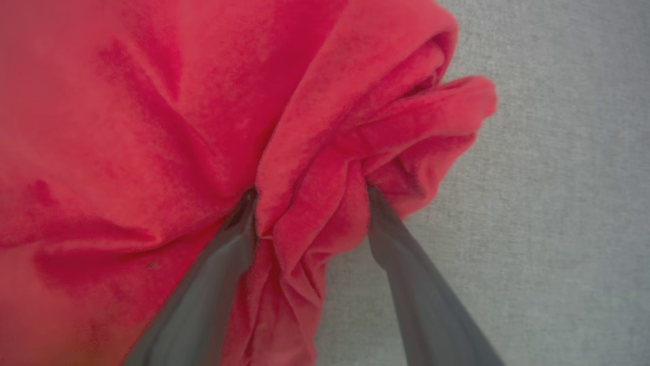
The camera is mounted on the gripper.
(1) Tell me the distance from the viewpoint to the spot at (492, 299).
Solution: 0.101 metres.
(2) From this vantage point, how far off is the spot at (555, 284)?
Solution: 0.102 metres.
(3) how far away is the spot at (466, 42) from the camera in this shot
Solution: 0.099 metres.
(4) Tell me the distance from the camera to the spot at (355, 286).
Solution: 0.098 metres.
(5) Quick one: depth of the spot at (561, 121)?
Solution: 0.101 metres.
